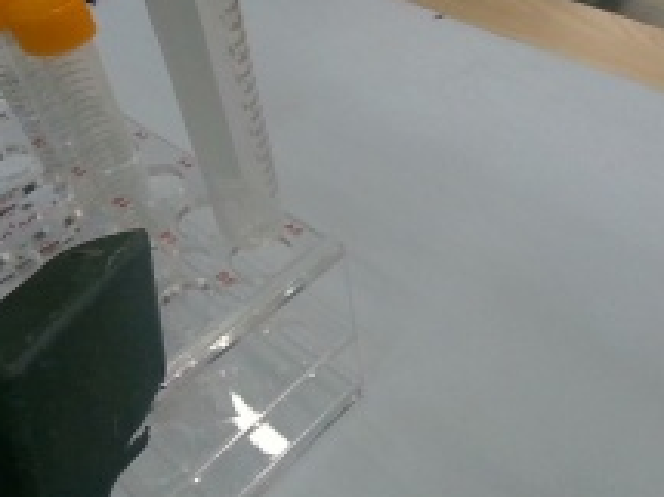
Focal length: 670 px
Hey, which is nearer the camera, pixel (415,267) or pixel (100,199)?

Pixel (100,199)

distance from camera to pixel (294,115)?

34.9cm

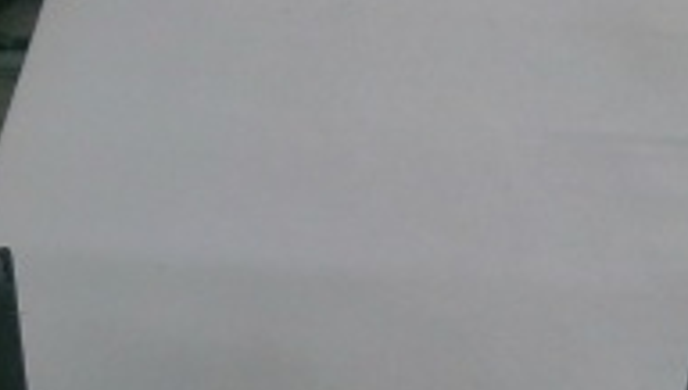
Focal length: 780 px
Hey, which is nearer the camera, pixel (345,259) or pixel (170,69)?

Pixel (345,259)

distance from camera to pixel (352,277)?

18.8cm

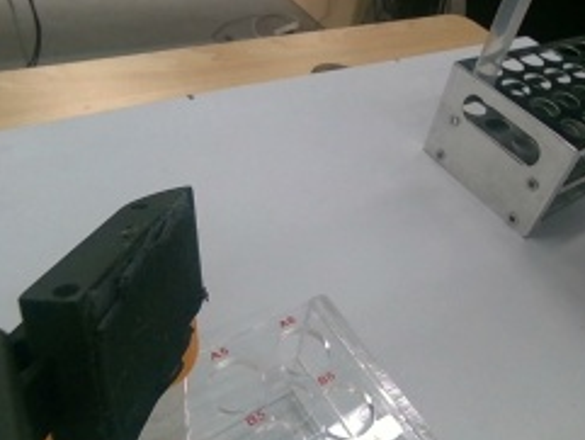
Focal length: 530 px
Hey, which is nearer the camera, pixel (224,292) or pixel (108,256)?

Pixel (108,256)

distance from camera to pixel (433,232)?

32.0cm

